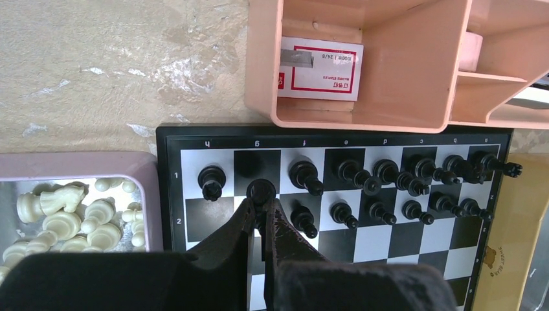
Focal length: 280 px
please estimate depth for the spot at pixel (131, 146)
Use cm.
18.0 centimetres
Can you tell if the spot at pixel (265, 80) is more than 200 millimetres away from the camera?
no
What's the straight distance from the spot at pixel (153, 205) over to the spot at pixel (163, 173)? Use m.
0.023 metres
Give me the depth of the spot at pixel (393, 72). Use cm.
16.0 centimetres
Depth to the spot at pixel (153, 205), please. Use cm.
15.8 centimetres
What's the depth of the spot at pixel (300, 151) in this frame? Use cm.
19.0 centimetres
